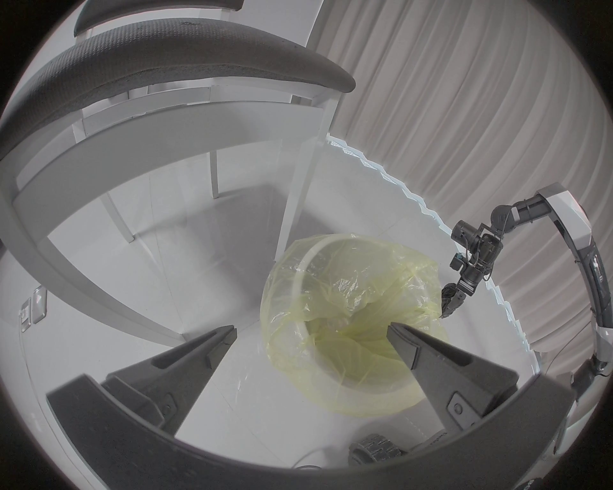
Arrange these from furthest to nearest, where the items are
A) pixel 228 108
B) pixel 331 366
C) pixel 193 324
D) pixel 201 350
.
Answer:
1. pixel 193 324
2. pixel 331 366
3. pixel 228 108
4. pixel 201 350

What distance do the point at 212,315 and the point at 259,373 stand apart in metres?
0.169

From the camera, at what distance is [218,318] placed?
342 mm

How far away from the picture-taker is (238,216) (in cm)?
54.2

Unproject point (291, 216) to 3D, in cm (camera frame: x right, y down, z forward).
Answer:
(-3.1, -6.2, 33.0)

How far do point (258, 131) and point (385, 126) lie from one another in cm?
136.8

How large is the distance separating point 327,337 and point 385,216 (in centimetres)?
79.1

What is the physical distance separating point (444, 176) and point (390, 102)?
27.24 inches

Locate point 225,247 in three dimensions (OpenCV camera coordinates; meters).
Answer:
(-0.242, 0.002, 0.459)

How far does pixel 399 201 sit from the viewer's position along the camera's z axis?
1.002m

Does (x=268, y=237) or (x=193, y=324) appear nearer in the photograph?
(x=193, y=324)

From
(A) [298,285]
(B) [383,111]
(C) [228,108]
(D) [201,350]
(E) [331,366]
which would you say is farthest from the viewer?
(B) [383,111]

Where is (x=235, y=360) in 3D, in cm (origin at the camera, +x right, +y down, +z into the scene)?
(-15.5, 24.5, 29.6)

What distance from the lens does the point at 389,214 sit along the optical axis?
2.769ft

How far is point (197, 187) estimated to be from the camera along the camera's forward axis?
0.576 metres

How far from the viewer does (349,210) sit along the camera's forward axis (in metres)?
0.748

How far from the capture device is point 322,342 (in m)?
0.165

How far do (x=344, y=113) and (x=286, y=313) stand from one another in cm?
167.7

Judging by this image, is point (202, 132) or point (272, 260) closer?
point (202, 132)

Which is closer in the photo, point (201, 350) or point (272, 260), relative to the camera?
point (201, 350)

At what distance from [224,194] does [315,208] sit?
372 mm

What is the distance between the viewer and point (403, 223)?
834 millimetres

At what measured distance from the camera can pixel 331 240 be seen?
0.249 m
